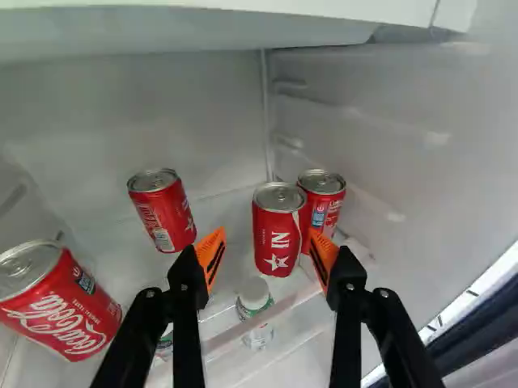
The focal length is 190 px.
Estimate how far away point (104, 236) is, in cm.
34.0
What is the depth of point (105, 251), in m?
0.348
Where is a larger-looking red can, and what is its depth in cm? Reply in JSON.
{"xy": [279, 201], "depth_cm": 19.0}
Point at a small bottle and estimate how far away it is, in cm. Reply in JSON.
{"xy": [254, 297], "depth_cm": 25.0}
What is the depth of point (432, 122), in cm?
15.6
